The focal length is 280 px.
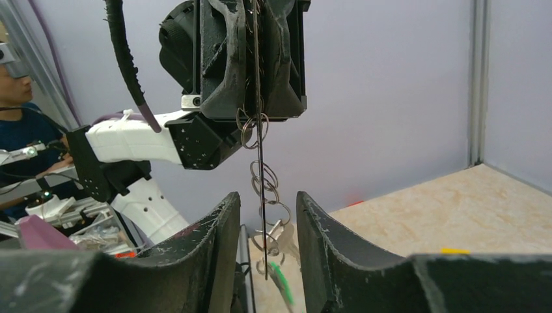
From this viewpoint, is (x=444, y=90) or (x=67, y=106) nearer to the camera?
(x=67, y=106)

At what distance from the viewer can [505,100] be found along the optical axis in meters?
0.706

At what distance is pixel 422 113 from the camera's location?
0.780m

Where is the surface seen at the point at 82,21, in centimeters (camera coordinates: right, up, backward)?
(-40.9, 28.8, -58.8)

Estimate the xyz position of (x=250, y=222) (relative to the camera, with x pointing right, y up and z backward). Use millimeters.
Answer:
(-76, -187, -830)

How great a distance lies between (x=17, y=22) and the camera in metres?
0.559

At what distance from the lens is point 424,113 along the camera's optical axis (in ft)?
2.562

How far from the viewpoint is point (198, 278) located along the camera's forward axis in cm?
6.6

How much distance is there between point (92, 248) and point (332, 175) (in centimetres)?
79.2

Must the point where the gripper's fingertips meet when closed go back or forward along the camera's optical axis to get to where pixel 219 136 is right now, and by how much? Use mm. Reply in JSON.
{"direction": "forward", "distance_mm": 131}

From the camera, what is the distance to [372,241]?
64.6 centimetres

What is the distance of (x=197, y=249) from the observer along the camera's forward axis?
7.5 centimetres

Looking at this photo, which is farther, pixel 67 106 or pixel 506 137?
pixel 506 137

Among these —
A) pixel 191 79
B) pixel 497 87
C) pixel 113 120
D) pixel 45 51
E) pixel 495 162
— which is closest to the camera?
pixel 191 79

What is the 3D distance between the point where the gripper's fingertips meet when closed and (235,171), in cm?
62.7

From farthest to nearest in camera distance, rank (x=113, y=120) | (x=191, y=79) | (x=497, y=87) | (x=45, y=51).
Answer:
(x=497, y=87) > (x=45, y=51) > (x=113, y=120) > (x=191, y=79)

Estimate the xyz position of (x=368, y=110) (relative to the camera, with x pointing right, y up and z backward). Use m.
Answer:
(0.248, 0.128, -0.753)

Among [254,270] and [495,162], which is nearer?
[254,270]

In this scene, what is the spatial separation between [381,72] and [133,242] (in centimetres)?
80.5

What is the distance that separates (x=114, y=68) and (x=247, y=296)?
57.8cm

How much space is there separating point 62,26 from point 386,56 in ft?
2.431

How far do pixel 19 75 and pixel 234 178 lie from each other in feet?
1.702

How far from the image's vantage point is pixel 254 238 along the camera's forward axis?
0.758m

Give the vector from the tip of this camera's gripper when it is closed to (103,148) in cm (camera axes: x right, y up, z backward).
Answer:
(-23.9, 3.5, -24.4)

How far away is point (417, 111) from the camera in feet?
2.541

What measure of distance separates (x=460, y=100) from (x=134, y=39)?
2.792 feet

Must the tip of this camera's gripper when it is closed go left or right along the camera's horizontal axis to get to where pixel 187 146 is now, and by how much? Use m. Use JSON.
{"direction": "left", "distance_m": 0.092}
